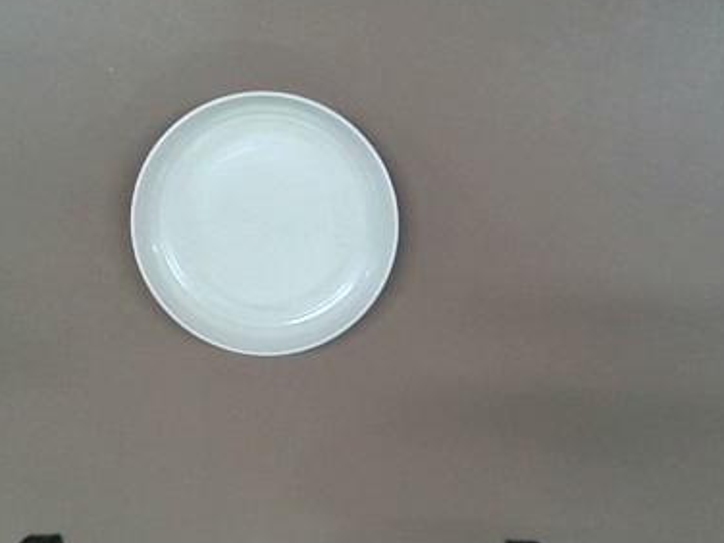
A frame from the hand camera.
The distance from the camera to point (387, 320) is 60 centimetres.
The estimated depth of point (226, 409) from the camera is 61 centimetres.
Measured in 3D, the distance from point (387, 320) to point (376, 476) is 14 centimetres.
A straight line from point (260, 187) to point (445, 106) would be 15 centimetres long.
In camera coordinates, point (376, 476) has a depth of 63 centimetres.
